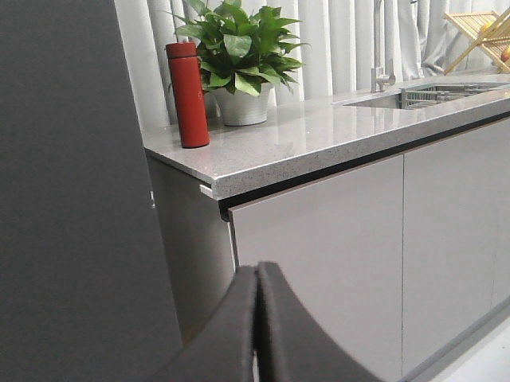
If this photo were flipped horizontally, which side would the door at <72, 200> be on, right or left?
right
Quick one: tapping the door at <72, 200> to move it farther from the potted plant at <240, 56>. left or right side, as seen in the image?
right
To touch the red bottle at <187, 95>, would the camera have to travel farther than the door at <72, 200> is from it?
yes
